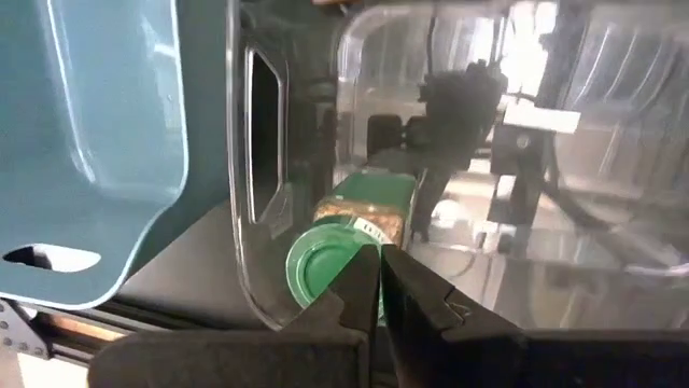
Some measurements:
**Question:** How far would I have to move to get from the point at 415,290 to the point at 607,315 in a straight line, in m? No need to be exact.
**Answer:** ~0.22m.

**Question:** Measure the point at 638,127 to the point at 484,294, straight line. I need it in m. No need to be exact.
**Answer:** ~0.13m.

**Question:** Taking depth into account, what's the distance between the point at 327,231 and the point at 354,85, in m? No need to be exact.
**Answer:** ~0.12m.

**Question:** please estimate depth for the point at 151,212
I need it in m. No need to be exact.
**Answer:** ~0.26m.

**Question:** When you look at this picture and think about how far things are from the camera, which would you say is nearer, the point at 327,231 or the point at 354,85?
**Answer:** The point at 327,231.

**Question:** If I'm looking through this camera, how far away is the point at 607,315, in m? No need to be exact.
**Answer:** ~0.22m.

